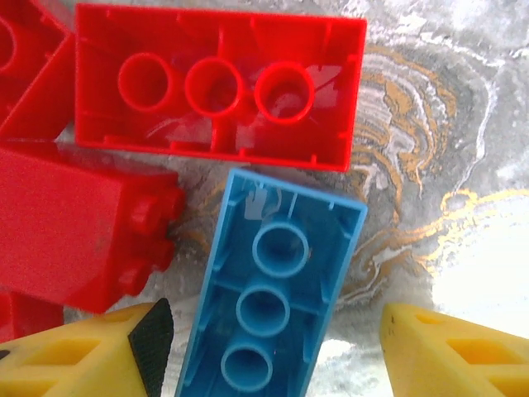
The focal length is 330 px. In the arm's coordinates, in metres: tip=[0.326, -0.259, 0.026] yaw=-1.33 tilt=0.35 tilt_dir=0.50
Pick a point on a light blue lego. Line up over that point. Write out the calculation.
Light blue lego: pixel (273, 306)
Where the gripper would land: (273, 321)
Gap right in the image ≈ 0.001 m
Gap up in the image ≈ 0.008 m
Image right, in the arm's axes = (cos(yaw), sin(yaw)) = (cos(-1.33), sin(-1.33)) = (0.238, -0.971)
Image up, in the arm's axes = (-sin(yaw), cos(yaw)) = (0.971, 0.238)
Move = gap right × image right + gap up × image up = 0.001 × (0.238, -0.971) + 0.008 × (0.971, 0.238) = (0.008, 0.001) m
Target = tip + move = (0.326, -0.259) + (0.008, 0.001) = (0.334, -0.258) m
Length of the move = √(0.008² + 0.001²) = 0.008 m
Already lined up (within 0.02 m)? 0.008 < 0.02, so yes
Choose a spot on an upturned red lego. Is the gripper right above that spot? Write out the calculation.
Upturned red lego: pixel (218, 88)
Where the gripper would land: (273, 321)
Gap right in the image ≈ -0.014 m
Gap up in the image ≈ 0.065 m
Image right, in the arm's axes = (cos(yaw), sin(yaw)) = (cos(-1.33), sin(-1.33)) = (0.238, -0.971)
Image up, in the arm's axes = (-sin(yaw), cos(yaw)) = (0.971, 0.238)
Move = gap right × image right + gap up × image up = -0.014 × (0.238, -0.971) + 0.065 × (0.971, 0.238) = (0.060, 0.029) m
Target = tip + move = (0.326, -0.259) + (0.060, 0.029) = (0.386, -0.230) m
Length of the move = √(0.060² + 0.029²) = 0.067 m
Lined up (within 0.02 m)? 0.067 ≥ 0.02, so no
